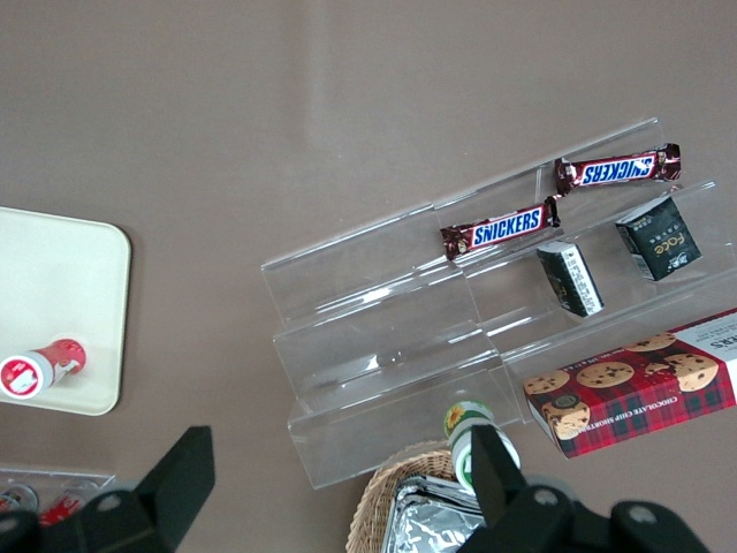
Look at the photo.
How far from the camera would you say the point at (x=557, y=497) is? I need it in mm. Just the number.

100

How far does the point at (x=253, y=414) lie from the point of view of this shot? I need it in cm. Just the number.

60.1

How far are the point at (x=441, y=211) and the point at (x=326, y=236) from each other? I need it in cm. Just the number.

14.6

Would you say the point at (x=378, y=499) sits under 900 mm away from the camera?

Yes.

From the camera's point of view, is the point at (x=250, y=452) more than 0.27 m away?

Yes.

